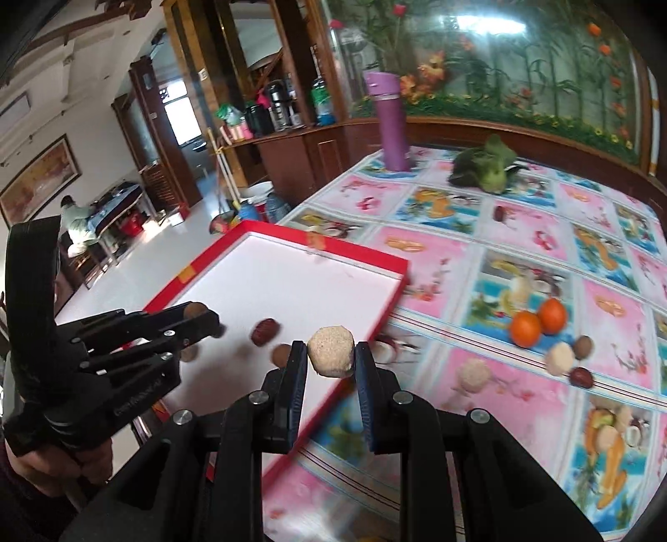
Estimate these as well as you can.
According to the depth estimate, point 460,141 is 39.5 inches from the camera.
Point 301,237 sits 12.8 inches from the camera.
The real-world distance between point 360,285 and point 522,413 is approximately 8.0 inches.
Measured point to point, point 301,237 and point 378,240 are 4.0 inches apart.
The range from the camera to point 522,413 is 5.4 inches.
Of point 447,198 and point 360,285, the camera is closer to point 360,285.
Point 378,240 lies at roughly 13.1 inches from the camera.
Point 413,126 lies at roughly 42.7 inches from the camera.
